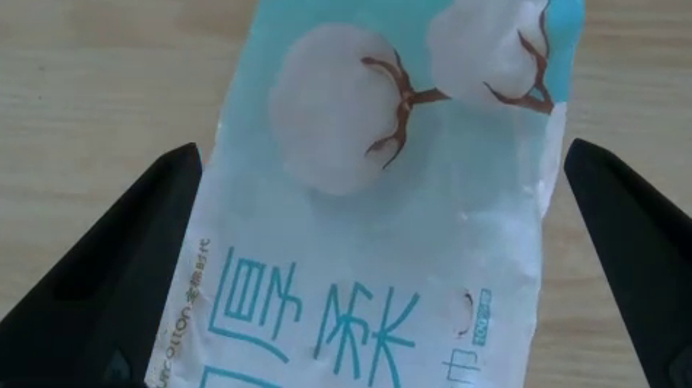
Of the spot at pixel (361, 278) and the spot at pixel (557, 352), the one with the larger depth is the spot at pixel (557, 352).
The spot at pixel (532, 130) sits 15.0 cm from the camera.
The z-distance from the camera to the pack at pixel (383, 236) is 14.4 cm.
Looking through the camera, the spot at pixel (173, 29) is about 23.0 cm away.
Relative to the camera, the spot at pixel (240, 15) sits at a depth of 22.9 cm.
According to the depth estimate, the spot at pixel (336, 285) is 14.4 cm from the camera.
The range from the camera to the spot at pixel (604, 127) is 21.4 cm.
